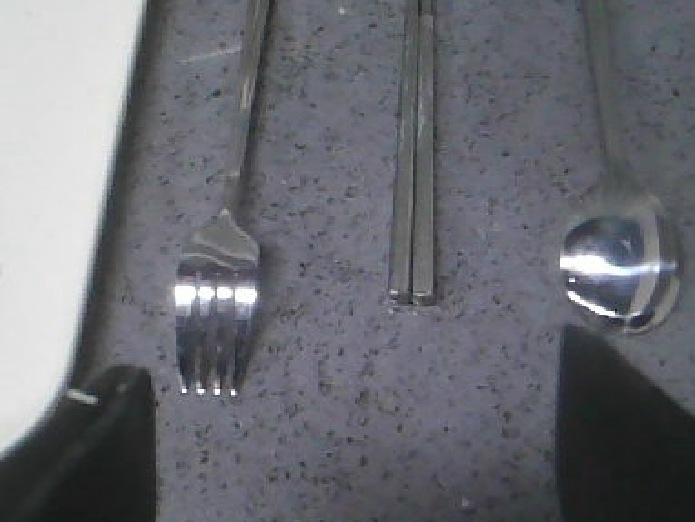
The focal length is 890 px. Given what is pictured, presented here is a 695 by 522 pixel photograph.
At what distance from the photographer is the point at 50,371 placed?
0.263 meters

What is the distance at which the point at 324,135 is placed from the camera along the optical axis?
0.304 metres

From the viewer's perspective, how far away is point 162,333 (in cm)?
27.3

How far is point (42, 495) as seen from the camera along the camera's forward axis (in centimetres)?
8.4

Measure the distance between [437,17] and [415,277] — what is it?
0.109 meters

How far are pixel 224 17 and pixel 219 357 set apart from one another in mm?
134

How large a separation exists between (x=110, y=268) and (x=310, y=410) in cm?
7.8

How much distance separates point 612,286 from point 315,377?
0.095 metres

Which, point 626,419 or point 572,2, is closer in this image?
point 626,419

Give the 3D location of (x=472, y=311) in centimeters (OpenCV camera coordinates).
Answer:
(3.8, 1.5, 27.6)

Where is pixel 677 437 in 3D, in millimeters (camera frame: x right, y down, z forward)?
(33, 17, 92)

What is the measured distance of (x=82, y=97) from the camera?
0.309 m

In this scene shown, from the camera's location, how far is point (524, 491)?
0.827 feet

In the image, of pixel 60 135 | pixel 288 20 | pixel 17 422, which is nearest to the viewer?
pixel 17 422

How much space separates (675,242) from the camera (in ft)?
0.939

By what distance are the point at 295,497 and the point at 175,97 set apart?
0.470 ft

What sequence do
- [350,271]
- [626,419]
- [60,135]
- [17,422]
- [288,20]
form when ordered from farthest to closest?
1. [288,20]
2. [60,135]
3. [350,271]
4. [17,422]
5. [626,419]

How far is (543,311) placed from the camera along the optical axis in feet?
0.904

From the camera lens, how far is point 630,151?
302mm

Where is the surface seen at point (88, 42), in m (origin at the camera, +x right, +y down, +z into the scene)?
(-0.094, -0.079, 0.320)

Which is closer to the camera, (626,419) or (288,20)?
(626,419)

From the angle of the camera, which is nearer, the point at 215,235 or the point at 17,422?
the point at 17,422

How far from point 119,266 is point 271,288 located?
4.9 centimetres
